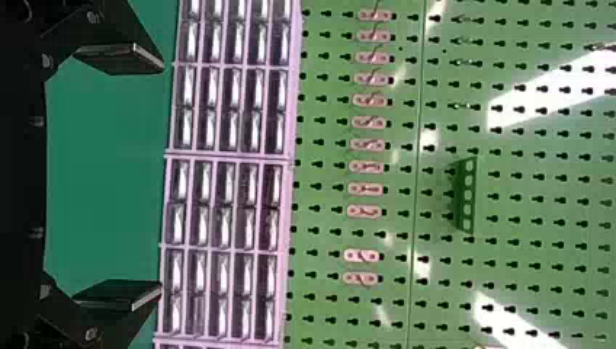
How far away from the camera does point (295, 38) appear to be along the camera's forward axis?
0.606 m

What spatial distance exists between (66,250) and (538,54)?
0.941 m

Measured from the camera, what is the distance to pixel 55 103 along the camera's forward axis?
33.0cm

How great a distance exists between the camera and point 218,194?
56.3 centimetres

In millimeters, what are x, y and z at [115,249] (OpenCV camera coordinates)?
(-275, 102, 441)

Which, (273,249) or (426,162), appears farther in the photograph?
(426,162)

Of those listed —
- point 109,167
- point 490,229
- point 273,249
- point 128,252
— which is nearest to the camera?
point 109,167

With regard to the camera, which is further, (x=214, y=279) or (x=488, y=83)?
(x=488, y=83)

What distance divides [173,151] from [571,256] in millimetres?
866

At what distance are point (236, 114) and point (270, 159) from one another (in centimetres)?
10.3

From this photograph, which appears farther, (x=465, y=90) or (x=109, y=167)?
(x=465, y=90)

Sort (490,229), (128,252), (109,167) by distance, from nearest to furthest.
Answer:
1. (109,167)
2. (128,252)
3. (490,229)

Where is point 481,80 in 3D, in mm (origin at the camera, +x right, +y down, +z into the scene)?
(390, -219, 705)

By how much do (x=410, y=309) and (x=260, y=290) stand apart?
354 millimetres

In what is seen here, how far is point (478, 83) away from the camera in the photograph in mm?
710

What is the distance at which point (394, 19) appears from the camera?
2.399 ft

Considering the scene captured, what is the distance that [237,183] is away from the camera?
559mm

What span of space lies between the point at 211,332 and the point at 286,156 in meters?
0.343

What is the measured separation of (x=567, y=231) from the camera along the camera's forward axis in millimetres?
690

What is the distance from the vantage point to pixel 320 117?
713 mm

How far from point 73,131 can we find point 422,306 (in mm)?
714

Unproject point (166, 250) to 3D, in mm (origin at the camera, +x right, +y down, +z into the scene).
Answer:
(-258, 132, 562)

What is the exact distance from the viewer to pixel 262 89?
564 millimetres
